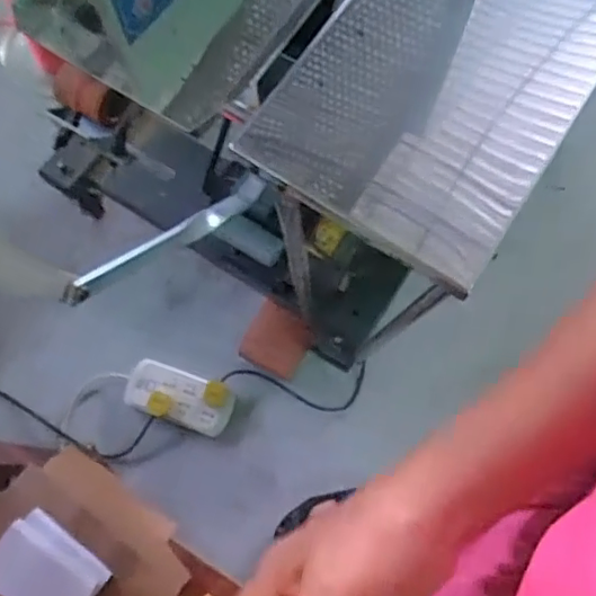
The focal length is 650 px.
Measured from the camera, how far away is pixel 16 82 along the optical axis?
117.1 cm

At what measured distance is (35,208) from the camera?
1.330m

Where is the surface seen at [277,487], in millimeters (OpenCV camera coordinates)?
(-38, 357, 1230)

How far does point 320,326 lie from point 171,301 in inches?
14.76

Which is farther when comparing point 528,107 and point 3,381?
point 3,381

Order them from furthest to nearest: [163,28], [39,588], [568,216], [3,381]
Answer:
[3,381]
[568,216]
[163,28]
[39,588]

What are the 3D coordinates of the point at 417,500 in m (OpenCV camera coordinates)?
(0.057, 0.097, 0.313)

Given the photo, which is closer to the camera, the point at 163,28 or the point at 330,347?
the point at 163,28

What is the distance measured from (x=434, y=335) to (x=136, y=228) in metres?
0.628

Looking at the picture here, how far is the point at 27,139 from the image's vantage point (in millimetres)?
1213

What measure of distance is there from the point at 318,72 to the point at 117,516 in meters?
0.545

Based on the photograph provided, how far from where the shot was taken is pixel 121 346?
1.379 metres

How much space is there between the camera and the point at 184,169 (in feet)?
3.884

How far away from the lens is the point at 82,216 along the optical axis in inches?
52.40

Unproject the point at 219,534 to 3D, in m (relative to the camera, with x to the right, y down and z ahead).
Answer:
(-0.146, 0.437, 1.205)

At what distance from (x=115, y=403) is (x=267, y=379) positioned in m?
0.300

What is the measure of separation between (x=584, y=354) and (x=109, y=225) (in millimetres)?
1124

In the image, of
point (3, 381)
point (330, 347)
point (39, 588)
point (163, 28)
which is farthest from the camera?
point (3, 381)

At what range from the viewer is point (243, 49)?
124.7 centimetres

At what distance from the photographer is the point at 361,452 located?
1273 millimetres

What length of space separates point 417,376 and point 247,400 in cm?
32.8

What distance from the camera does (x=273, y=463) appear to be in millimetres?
1239

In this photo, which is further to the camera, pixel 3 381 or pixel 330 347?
pixel 3 381
